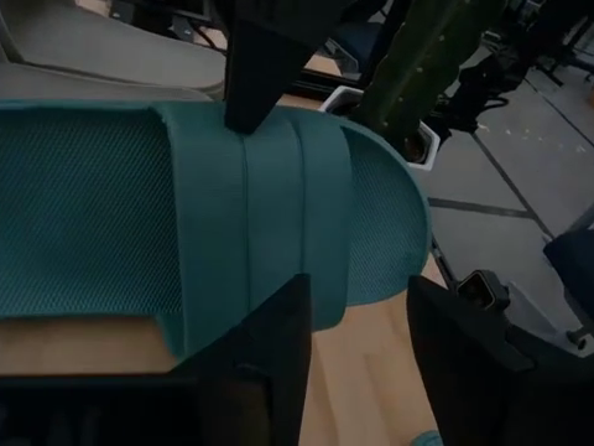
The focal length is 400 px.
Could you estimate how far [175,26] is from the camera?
644 millimetres

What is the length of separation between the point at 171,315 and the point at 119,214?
47mm

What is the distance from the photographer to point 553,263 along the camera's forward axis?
1280 mm

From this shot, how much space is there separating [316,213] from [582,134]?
4.61m

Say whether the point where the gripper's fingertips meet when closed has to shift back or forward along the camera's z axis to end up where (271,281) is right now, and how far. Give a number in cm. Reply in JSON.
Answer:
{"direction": "forward", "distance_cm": 3.9}

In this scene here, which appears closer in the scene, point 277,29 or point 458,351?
point 458,351

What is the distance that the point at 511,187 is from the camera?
2.61 meters

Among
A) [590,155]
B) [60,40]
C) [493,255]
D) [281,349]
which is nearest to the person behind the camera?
[281,349]

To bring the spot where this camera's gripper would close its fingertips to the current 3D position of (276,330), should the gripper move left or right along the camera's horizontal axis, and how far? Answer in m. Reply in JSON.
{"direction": "left", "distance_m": 0.021}

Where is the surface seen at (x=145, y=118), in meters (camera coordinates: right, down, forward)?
(-0.051, -0.035, 0.138)

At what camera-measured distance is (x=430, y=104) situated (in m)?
0.38

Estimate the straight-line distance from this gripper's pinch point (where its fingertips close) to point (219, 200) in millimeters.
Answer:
57

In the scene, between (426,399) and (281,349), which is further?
(426,399)

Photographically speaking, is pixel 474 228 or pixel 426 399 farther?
pixel 474 228

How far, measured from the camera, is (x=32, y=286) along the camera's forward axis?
0.523ft

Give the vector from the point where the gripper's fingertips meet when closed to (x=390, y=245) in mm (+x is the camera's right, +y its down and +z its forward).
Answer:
(21, -11, 56)

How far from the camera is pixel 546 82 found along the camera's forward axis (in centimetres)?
457.8

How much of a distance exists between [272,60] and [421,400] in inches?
14.04

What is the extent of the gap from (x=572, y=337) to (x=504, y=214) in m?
0.98

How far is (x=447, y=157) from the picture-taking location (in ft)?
8.55

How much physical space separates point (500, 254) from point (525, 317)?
1.404ft

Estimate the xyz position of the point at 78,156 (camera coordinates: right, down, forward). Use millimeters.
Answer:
(-73, -22, 140)

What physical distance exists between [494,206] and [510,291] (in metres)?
0.72

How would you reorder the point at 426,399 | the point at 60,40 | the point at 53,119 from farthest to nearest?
1. the point at 426,399
2. the point at 60,40
3. the point at 53,119

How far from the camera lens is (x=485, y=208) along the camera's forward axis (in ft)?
7.62

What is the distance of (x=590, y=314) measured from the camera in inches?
46.34

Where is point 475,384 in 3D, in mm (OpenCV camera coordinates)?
(31, 28, 66)
